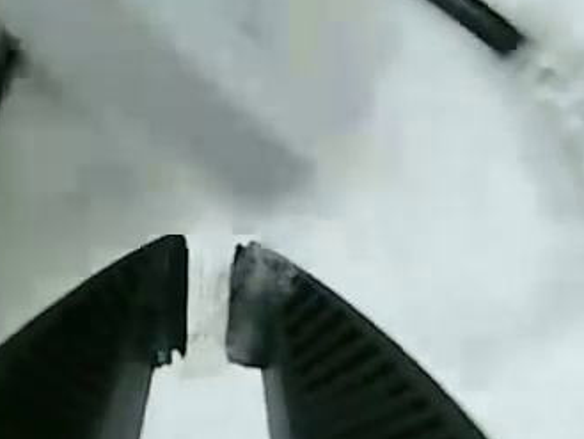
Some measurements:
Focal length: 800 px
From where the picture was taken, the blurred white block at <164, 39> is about 0.130 m away.
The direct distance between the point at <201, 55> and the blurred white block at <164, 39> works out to 0.007 m.
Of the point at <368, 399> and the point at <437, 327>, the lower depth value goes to the point at <368, 399>.
